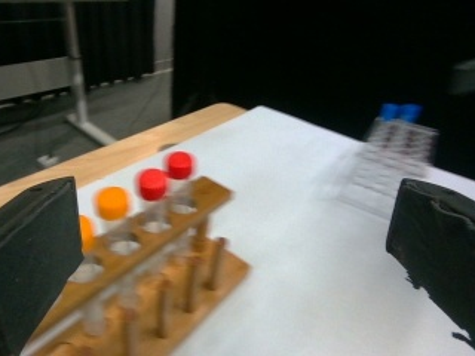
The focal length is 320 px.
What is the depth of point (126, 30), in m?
2.323
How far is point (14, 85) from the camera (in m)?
1.529
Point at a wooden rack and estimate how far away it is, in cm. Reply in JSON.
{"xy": [217, 269], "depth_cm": 26.3}
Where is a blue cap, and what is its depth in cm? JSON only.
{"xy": [389, 107], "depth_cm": 41.1}
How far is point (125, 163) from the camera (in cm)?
49.6
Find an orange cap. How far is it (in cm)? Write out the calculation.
Pixel: (112, 202)
Opposite edges: (95, 203), (128, 203)
Apparent span = 128 - 95 = 33 px
Real span ≈ 1.9 cm
Depth = focal length * real span / apparent span = 320 * 1.9 / 33 = 18.4 cm
